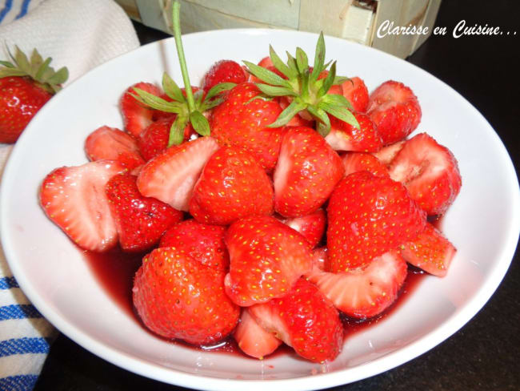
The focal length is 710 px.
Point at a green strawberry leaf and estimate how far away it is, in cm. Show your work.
Position in the image: (288, 114)
Opposite edges: (267, 126), (302, 102)
Size in the image = sqrt((302 - 267)**2 + (126 - 102)**2) = 42 px
Physical size ~ 1.5 cm
Distance from the camera = focal length * physical size / size in the image = 710 * 1.5 / 42 = 25.4 cm
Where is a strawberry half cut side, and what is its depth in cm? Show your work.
Position in the image: (363, 285)
Opposite edges: (323, 293), (406, 276)
Size in the image = sqrt((406 - 323)**2 + (293 - 276)**2) = 85 px
Physical size ~ 3.0 cm
Distance from the camera = focal length * physical size / size in the image = 710 * 3.0 / 85 = 25.1 cm
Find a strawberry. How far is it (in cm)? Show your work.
Position in the image: (183, 298)
Opposite edges: (140, 267), (230, 332)
Size in the image = sqrt((230 - 140)**2 + (332 - 267)**2) = 111 px
Physical size ~ 3.7 cm
Distance from the camera = focal length * physical size / size in the image = 710 * 3.7 / 111 = 23.7 cm
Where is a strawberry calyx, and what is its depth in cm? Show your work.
Position in the image: (305, 87)
Opposite edges: (244, 61), (358, 124)
Size in the image = sqrt((358 - 244)**2 + (124 - 61)**2) = 130 px
Physical size ~ 4.7 cm
Distance from the camera = focal length * physical size / size in the image = 710 * 4.7 / 130 = 25.7 cm
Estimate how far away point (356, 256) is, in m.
0.246
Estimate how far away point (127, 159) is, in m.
0.292
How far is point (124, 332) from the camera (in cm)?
24.7
